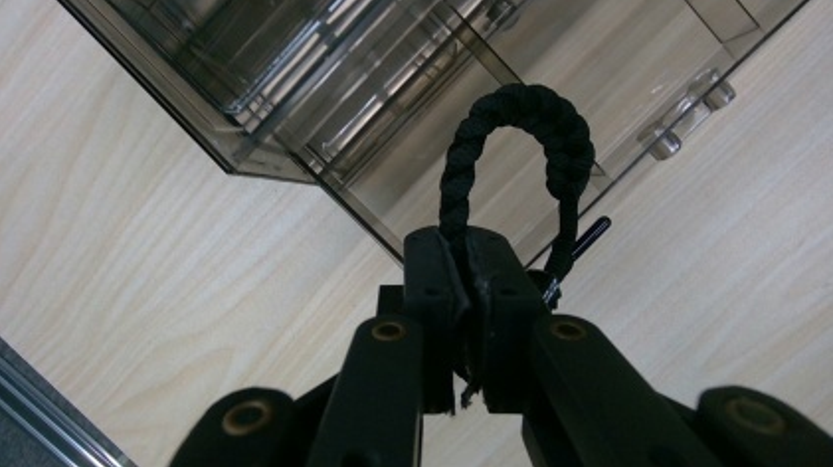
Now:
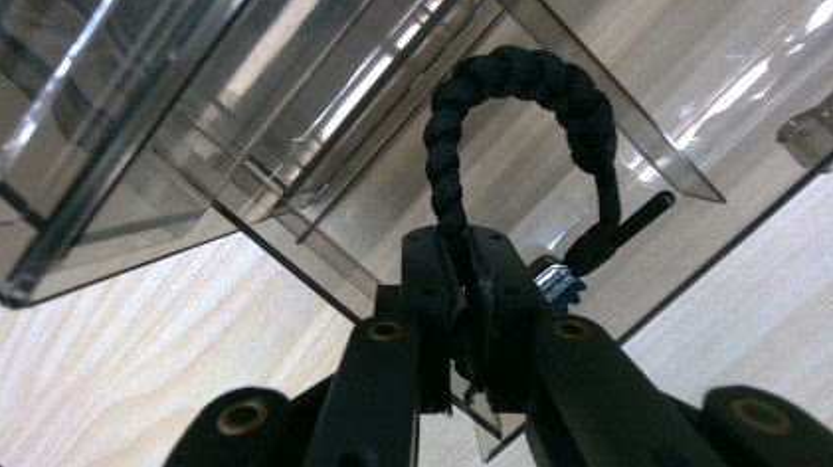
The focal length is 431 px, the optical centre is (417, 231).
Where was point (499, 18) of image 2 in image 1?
[472, 64]
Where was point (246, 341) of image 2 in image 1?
[277, 291]
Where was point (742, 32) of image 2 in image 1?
[632, 81]
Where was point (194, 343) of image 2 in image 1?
[236, 292]
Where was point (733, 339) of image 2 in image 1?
[637, 295]
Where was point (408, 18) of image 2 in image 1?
[410, 63]
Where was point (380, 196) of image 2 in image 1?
[386, 183]
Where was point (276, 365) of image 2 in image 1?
[298, 310]
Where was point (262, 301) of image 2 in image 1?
[292, 260]
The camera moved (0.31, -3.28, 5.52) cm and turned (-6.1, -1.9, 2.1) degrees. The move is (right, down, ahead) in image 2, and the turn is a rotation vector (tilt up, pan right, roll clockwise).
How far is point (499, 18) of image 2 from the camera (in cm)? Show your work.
In image 1: (472, 64)
Lens distortion: small
With the camera's turn undone = (472, 64) rotated by (6.1, 1.9, -2.1) degrees = (482, 5)
Shift in x = 482 − 499 = -17 px
Pixels from centre = 482 − 417 = 65 px
Depth = (focal length × move right − pixels from centre × move ahead) / shift = (431 × 0.31 − 65 × 5.52) / (-17) = (133.61 − 358.8) / (-17) = -225.19 / (-17) = 13.2 cm
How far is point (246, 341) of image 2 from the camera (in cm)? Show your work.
In image 1: (277, 291)
Lens distortion: small
With the camera's turn undone = (277, 291) rotated by (6.1, 1.9, -2.1) degrees = (295, 249)
Shift in y = 249 − 341 = -92 px
Pixels from centre = 249 − 231 = 18 px
Depth = (focal length × move down − pixels from centre × move ahead) / shift = (431 × (-3.28) − 18 × 5.52) / (-92) = (-1413.68 − 99.36) / (-92) = -1513.04 / (-92) = 16.4 cm
